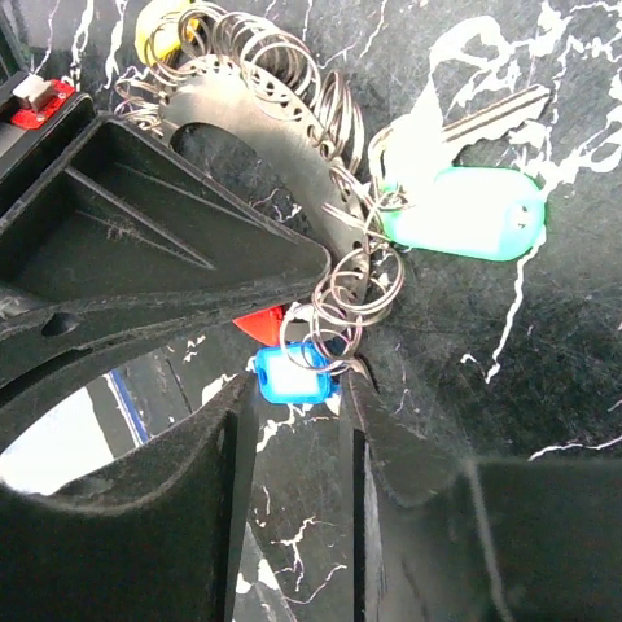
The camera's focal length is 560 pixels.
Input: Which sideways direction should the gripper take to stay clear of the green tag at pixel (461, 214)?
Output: left
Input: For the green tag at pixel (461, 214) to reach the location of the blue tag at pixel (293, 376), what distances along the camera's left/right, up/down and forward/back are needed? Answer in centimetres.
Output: 4.7cm left; 4.8cm down; 5.9cm forward
